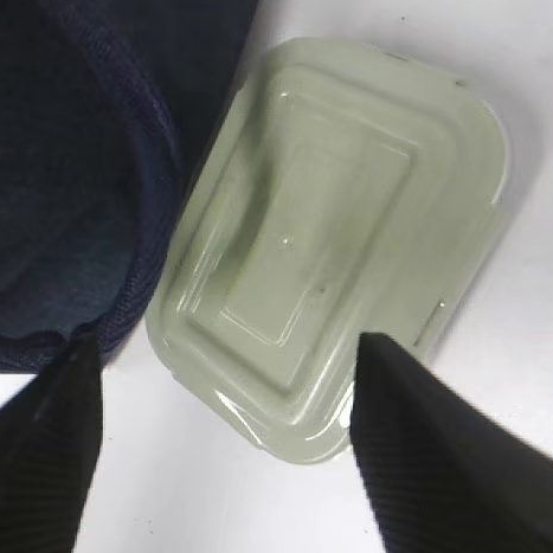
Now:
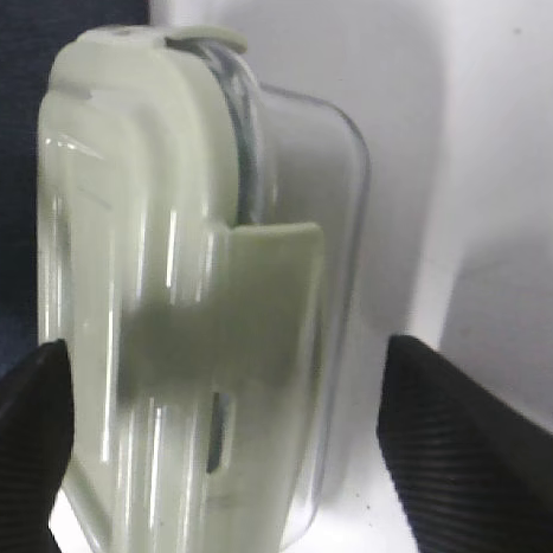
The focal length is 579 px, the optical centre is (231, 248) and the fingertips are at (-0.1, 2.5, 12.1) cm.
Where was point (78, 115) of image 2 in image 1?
[356, 100]
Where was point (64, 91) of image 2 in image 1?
[330, 76]
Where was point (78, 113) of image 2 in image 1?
[356, 98]
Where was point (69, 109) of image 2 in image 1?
[339, 91]
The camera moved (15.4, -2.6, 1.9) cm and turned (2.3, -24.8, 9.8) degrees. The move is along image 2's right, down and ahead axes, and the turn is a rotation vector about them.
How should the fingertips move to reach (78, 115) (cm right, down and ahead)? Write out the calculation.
In image 1: (356, 100)
Lens distortion: small
With the camera's turn undone = (356, 100) rotated by (-2.3, 24.8, -9.8) degrees = (628, 50)
Disparity in x = 628 - 78 = 550 px
Pixels from centre = 628 - 231 = 397 px
Depth = (focal length × move right - pixels from centre × move ahead) / disparity = (579 × 15.4 - 397 × 1.9) / 550 = (8916.6 - 754.3) / 550 = 8162.3 / 550 = 14.8 cm
Right of the camera = (x - centre x) × depth / focal length = (78 - 231) × 14.8 / 579 = -3.9 cm
Down from the camera = (y - centre y) × depth / focal length = (115 - 248) × 14.8 / 579 = -3.4 cm
Offset = (right, down, depth) - fingertips = (-3.9, -3.4, 14.8) - (-0.1, 2.5, 12.1) = (-3.8, -5.9, 2.7) cm
Between the fingers? no
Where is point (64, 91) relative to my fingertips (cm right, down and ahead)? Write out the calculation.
In image 1: (330, 76)
Lens distortion: small
With the camera's turn undone = (330, 76) rotated by (-2.3, 24.8, -9.8) degrees = (586, 32)
Disparity in x = 586 - 64 = 522 px
Pixels from centre = 586 - 231 = 355 px
Depth = (focal length × move right - pixels from centre × move ahead) / disparity = (579 × 15.4 - 355 × 1.9) / 522 = (8916.6 - 674.5) / 522 = 8242.1 / 522 = 15.8 cm
Right of the camera = (x - centre x) × depth / focal length = (64 - 231) × 15.8 / 579 = -4.6 cm
Down from the camera = (y - centre y) × depth / focal length = (91 - 248) × 15.8 / 579 = -4.3 cm
Offset = (right, down, depth) - fingertips = (-4.6, -4.3, 15.8) - (-0.1, 2.5, 12.1) = (-4.5, -6.8, 3.7) cm
Between the fingers? no
